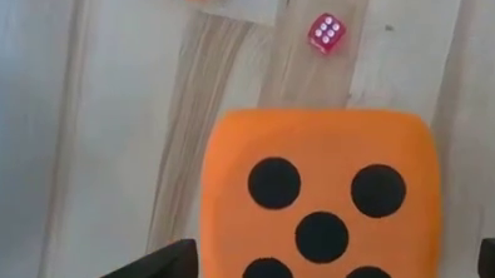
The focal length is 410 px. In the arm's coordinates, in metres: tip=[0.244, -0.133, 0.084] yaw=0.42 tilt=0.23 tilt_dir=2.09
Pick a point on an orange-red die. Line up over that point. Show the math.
Orange-red die: pixel (322, 218)
Where the gripper would land: (338, 236)
Error right in the picture ~ -0.005 m
Error up in the picture ~ 0.006 m
Picture right, in the arm's axes = (cos(yaw), sin(yaw)) = (cos(0.42), sin(0.42)) = (0.913, 0.408)
Picture up, in the arm's axes = (-sin(yaw), cos(yaw)) = (-0.408, 0.913)
Move = error right * picture right + error up * picture up = -0.005 * (0.913, 0.408) + 0.006 * (-0.408, 0.913) = (-0.007, 0.003) m
Goal = tip + move = (0.244, -0.133) + (-0.007, 0.003) = (0.237, -0.130) m
Distance to move = sqrt((-0.007)**2 + 0.003**2) = 0.008 m
Already lined up (within 0.02 m)? 0.008 < 0.02, so yes
